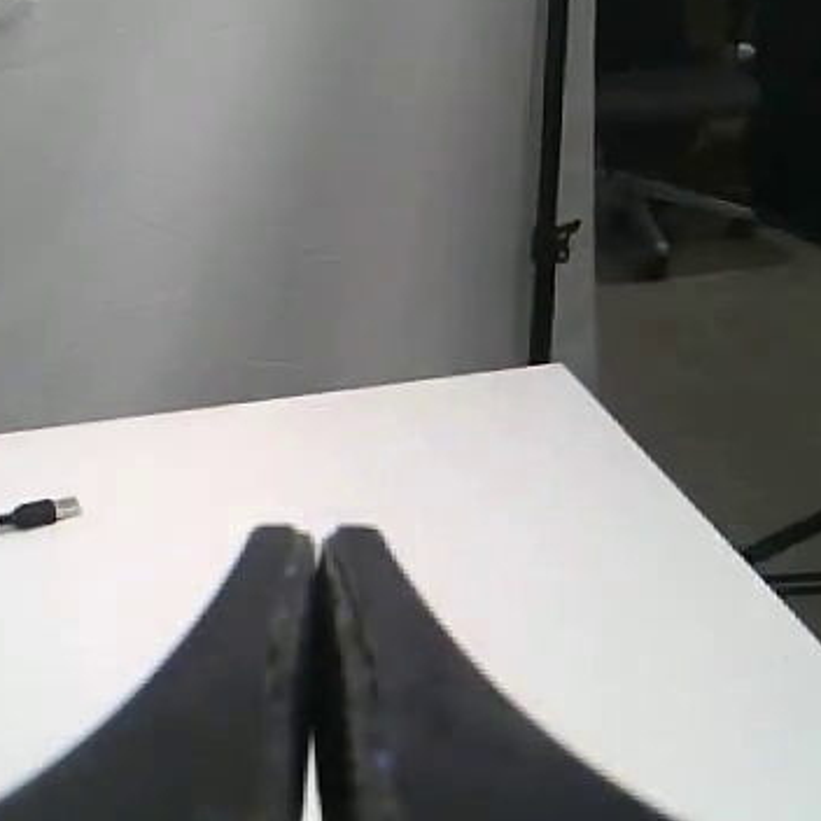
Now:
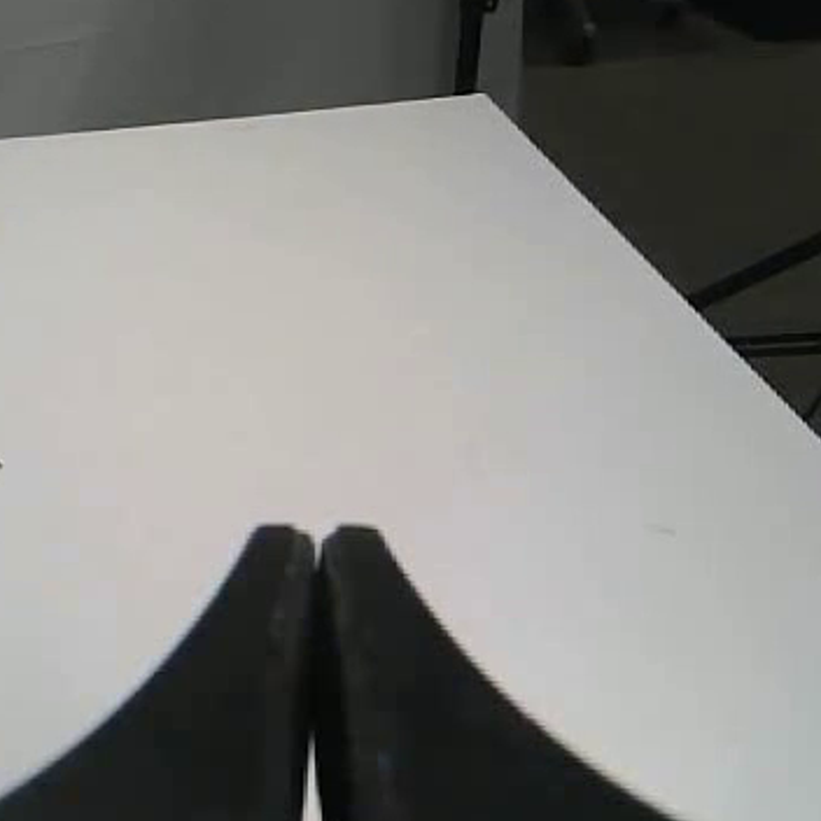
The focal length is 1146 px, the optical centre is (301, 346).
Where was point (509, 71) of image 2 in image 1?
[584, 311]
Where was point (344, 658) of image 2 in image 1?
on the gripper
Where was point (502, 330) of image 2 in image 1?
[588, 631]
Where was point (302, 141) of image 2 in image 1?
[384, 418]
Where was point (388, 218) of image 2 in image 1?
[470, 503]
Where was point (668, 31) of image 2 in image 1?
[741, 245]
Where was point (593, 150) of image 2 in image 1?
[673, 366]
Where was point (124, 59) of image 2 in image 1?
[213, 315]
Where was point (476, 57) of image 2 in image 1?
[550, 302]
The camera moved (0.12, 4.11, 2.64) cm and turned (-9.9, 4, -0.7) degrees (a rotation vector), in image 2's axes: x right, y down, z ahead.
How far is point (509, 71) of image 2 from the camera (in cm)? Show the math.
In image 1: (584, 311)
Lens distortion: small
With the camera's turn undone = (584, 311) rotated by (9.9, -4, 0.7) degrees = (507, 115)
Disparity in y = 115 − 71 = 44 px
Pixels from centre = 115 − 346 = -231 px
Depth = (focal length × move down − pixels from centre × move ahead) ÷ disparity = (1146 × 4.11 − (-231) × 2.64) ÷ 44 = (4710.06 − (-609.84)) ÷ 44 = 5319.9 ÷ 44 = 120.9 cm
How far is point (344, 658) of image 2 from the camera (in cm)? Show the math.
In image 1: it moves with the camera, so can't triangulate
Depth ≈ 8.8 cm
